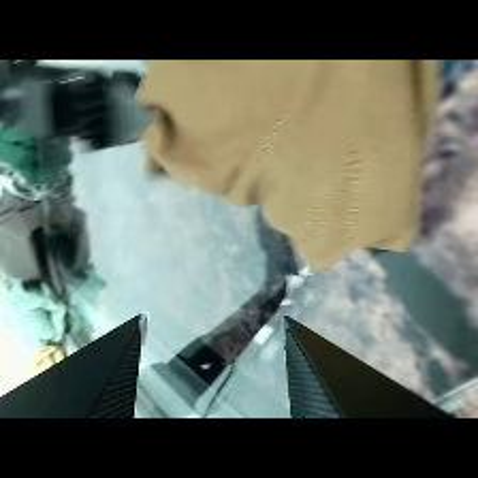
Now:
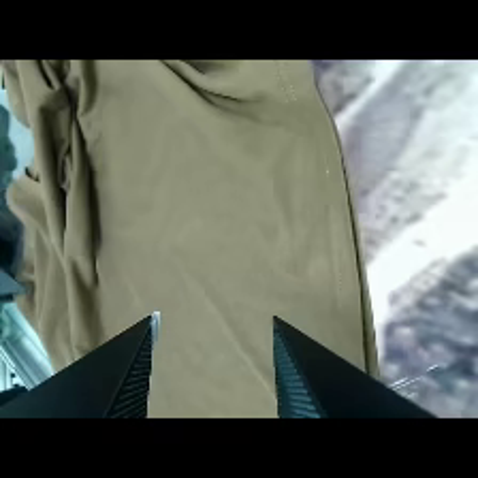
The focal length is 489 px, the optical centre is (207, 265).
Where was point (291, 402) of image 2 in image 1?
on the gripper
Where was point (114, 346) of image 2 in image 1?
on the gripper
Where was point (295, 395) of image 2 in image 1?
on the gripper
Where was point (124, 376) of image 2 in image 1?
on the gripper
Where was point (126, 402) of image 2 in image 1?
on the gripper
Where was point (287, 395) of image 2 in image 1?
on the gripper
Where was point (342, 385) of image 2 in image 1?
on the gripper
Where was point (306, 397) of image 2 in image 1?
on the gripper
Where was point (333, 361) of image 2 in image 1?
on the gripper
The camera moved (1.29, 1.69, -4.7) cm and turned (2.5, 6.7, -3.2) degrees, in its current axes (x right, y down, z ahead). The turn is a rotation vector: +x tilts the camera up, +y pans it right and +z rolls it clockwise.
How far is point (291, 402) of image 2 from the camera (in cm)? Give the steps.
Same point in image 1: it moves with the camera, so can't triangulate
Depth by eye: about 14.1 cm
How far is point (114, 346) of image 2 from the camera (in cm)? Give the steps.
Same point in image 1: it moves with the camera, so can't triangulate
Depth by eye: about 13.6 cm
